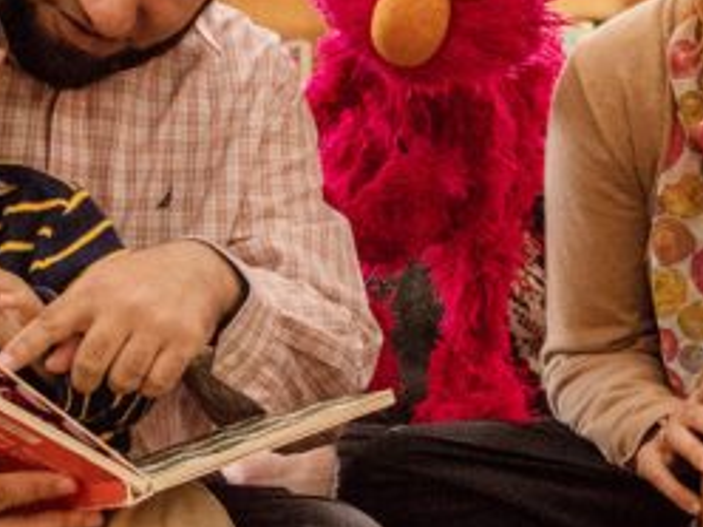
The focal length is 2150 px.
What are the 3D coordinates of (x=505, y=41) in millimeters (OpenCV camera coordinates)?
(174, -251, 2410)

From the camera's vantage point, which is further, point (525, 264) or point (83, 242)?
point (525, 264)

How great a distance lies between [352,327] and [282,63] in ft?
0.80

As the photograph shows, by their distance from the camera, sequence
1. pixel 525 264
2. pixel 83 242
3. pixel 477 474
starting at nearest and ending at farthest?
pixel 83 242
pixel 477 474
pixel 525 264

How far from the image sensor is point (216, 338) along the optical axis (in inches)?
62.9

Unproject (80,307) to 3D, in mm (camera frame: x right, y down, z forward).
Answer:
(-180, 29, 1443)

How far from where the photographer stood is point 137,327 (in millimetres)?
1460

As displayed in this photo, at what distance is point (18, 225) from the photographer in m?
1.56

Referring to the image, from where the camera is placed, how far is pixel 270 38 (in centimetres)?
181

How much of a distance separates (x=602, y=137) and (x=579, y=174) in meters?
0.04

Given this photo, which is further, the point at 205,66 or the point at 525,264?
the point at 525,264

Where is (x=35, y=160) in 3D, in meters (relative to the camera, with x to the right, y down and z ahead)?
(-0.25, -0.08, 1.73)

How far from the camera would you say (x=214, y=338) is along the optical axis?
1.60 m

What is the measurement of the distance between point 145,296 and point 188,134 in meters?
0.32

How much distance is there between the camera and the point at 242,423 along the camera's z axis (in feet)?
5.19

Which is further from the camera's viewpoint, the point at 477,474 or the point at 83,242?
the point at 477,474

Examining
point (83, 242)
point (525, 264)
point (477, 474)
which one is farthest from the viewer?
point (525, 264)

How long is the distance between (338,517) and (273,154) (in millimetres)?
301

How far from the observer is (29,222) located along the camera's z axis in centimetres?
156

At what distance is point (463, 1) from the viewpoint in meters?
2.40

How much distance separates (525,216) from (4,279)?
3.65ft

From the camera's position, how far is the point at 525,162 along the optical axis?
2462 millimetres

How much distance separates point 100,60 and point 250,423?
1.07ft
